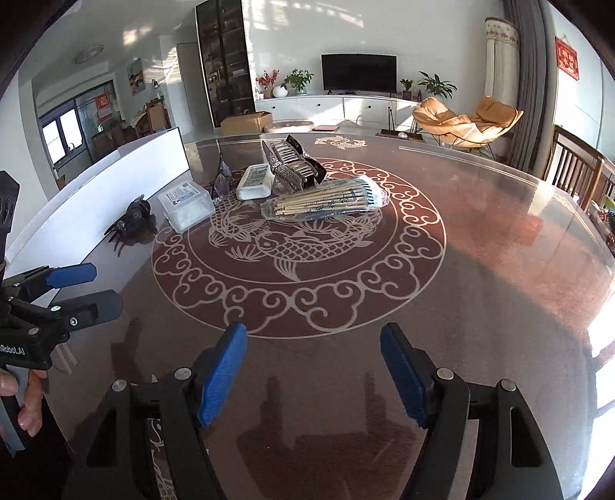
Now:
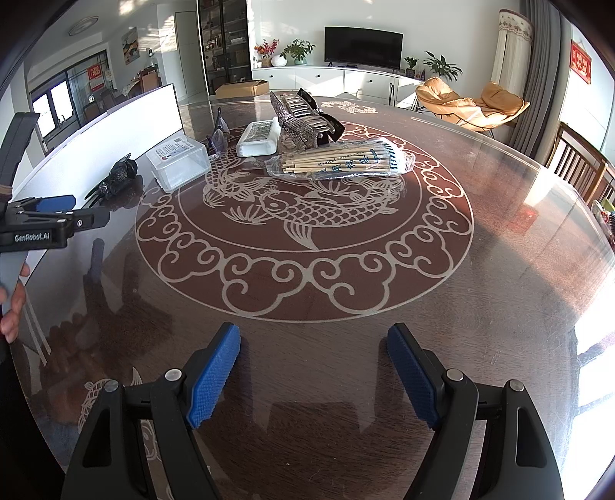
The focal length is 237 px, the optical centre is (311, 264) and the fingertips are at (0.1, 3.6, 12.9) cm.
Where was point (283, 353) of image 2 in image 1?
[269, 361]
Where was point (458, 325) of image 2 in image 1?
[420, 339]
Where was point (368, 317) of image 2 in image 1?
[337, 334]
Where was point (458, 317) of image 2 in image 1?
[420, 333]
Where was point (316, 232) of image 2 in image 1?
[299, 266]
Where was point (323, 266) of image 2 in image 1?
[303, 294]
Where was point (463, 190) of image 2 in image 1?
[440, 216]
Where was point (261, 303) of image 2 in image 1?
[253, 324]
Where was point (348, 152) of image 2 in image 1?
[329, 193]
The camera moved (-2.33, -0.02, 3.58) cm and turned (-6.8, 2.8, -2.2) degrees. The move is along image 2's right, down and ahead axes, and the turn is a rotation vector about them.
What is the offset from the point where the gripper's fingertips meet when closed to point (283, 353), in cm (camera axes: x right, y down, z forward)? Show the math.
Match in image 1: (269, 361)
Lens distortion: too large to triangulate
Estimated depth ≈ 11.6 cm
Right of the camera ≈ -1.4 cm
Down from the camera ≈ 4.6 cm
Offset = (right, down, depth) − fingertips = (-1.4, 4.6, 11.6) − (0.1, 3.6, 12.9) = (-1.5, 1.0, -1.3) cm
Is that point where the fingertips would close? yes
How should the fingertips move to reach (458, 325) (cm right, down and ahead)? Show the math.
Match in image 1: (420, 339)
Lens distortion: too large to triangulate
Estimated depth ≈ 12.2 cm
Right of the camera ≈ 9.0 cm
Down from the camera ≈ 3.7 cm
Offset = (right, down, depth) − fingertips = (9.0, 3.7, 12.2) − (0.1, 3.6, 12.9) = (8.9, 0.1, -0.7) cm
Is that point where the fingertips would close? no
